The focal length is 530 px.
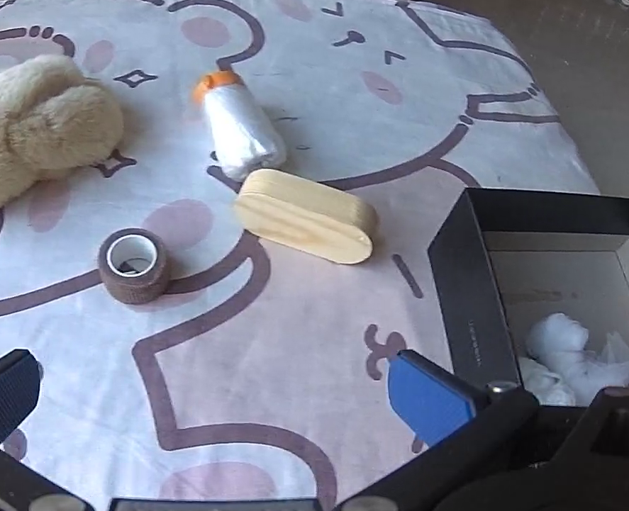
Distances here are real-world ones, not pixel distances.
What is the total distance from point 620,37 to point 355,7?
3.133 feet

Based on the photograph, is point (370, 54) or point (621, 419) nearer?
point (621, 419)

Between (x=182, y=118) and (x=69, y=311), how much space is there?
183mm

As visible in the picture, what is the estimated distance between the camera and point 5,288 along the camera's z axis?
0.295m

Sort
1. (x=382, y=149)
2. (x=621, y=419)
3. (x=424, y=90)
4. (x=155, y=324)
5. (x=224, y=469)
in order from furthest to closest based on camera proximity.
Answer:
1. (x=424, y=90)
2. (x=382, y=149)
3. (x=155, y=324)
4. (x=224, y=469)
5. (x=621, y=419)

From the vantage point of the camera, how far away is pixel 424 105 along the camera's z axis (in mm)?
461

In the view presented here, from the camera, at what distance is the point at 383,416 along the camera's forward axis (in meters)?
0.301

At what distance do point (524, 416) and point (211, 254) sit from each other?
271 mm

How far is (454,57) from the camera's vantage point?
51.8 centimetres

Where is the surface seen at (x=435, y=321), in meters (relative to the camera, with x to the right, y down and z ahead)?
(0.081, 0.043, 0.341)

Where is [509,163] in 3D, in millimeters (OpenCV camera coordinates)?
(174, -78, 441)

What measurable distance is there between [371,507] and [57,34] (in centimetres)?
51.2

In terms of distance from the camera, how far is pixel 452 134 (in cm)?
44.6

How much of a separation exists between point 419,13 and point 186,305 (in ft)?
1.394

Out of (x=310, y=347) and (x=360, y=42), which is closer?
(x=310, y=347)

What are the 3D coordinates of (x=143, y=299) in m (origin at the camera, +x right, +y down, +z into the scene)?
(-0.101, 0.027, 0.303)

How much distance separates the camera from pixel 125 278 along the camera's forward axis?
0.289m

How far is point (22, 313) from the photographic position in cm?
29.0

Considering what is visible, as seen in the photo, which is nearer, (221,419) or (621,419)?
(621,419)

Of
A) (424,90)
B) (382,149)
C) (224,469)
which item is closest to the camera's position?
(224,469)

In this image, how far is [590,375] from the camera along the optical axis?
302 millimetres

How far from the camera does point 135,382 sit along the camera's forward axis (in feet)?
0.928

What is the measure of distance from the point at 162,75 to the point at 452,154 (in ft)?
0.843
